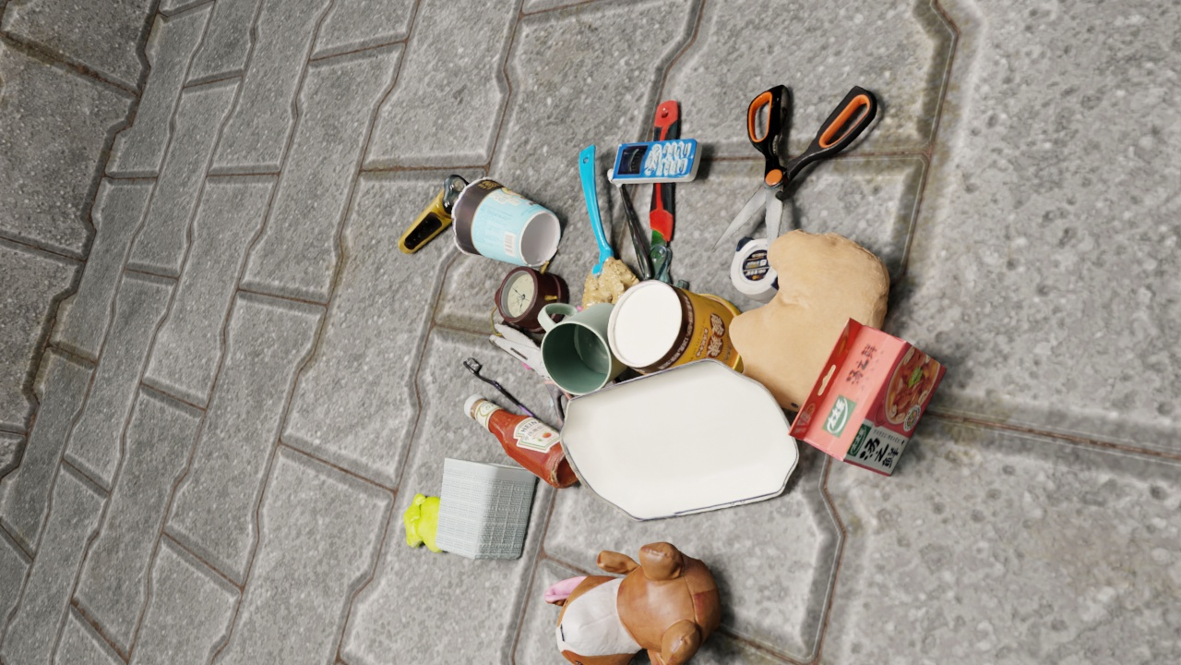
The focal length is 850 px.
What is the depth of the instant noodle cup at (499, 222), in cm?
113.2
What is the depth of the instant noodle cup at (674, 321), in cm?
89.4
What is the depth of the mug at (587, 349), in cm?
94.5
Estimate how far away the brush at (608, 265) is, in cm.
104.4
